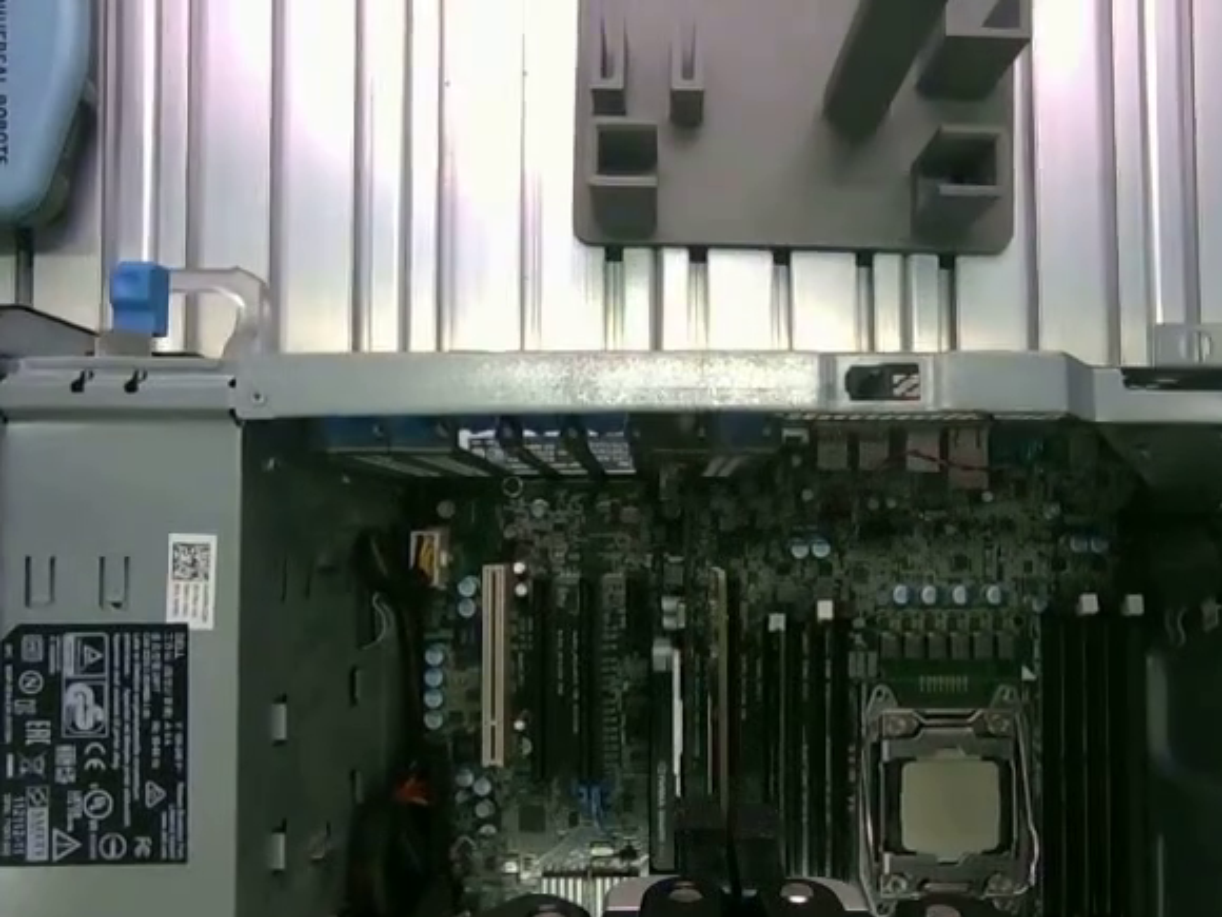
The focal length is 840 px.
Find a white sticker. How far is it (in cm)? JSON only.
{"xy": [190, 606], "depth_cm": 22.2}
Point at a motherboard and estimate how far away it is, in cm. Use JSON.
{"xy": [784, 627], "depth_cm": 36.7}
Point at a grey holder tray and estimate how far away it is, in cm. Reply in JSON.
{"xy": [793, 125], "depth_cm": 39.2}
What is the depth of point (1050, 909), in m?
0.365
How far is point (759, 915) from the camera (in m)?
0.118
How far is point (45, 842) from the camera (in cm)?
21.9
